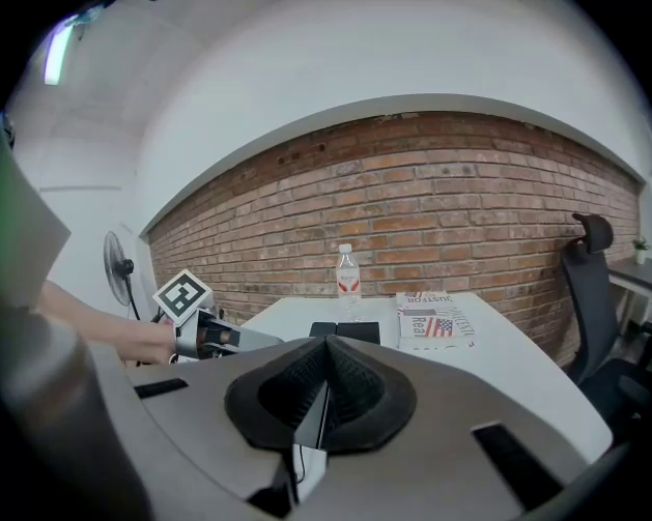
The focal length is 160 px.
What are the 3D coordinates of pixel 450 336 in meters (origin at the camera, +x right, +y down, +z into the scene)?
(0.254, 0.155, 0.253)

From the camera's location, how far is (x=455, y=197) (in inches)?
17.23

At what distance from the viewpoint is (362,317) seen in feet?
1.525

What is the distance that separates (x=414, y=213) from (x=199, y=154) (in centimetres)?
108.5

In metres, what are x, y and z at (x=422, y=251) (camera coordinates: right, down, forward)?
(0.343, -0.033, 0.508)

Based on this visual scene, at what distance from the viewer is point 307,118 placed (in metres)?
0.432

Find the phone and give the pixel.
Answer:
[345,333]

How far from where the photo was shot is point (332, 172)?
22.29 inches

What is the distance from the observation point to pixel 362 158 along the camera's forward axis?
52.1 cm

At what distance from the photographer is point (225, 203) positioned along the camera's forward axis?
30.52 inches

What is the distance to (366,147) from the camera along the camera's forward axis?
508mm

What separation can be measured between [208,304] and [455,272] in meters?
0.700

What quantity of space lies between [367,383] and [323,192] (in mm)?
622

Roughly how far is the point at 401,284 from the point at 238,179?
0.925 meters

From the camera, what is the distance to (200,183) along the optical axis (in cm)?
72.5

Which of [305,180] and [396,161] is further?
[305,180]

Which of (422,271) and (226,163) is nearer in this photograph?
(422,271)
